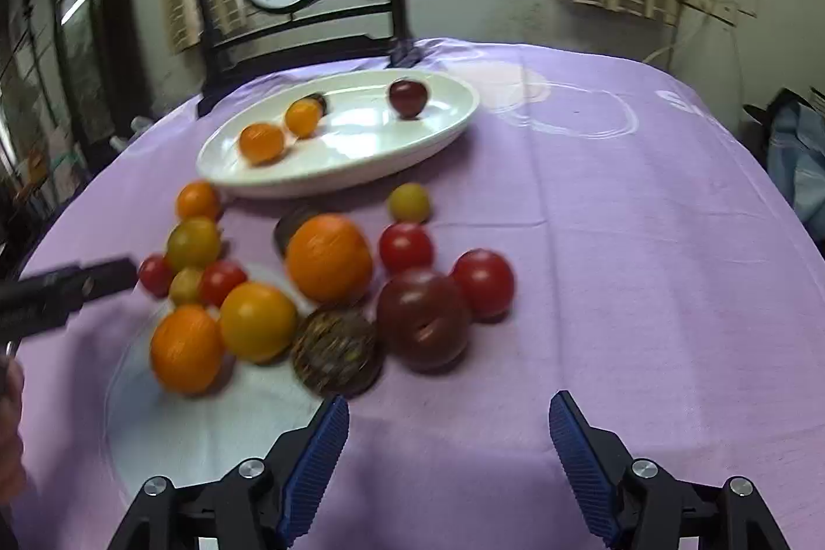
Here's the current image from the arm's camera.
**Question:** is the big dark plum less than 0.6 inches across
Yes or no?
**Answer:** no

**Question:** where is the big dark plum at (423,317) relative to the round brown fruit at (336,351) in camera left/right, up/down, forward/back terms? [inches]
**Answer:** right by 1.4 inches / up by 0.6 inches / back by 0.2 inches

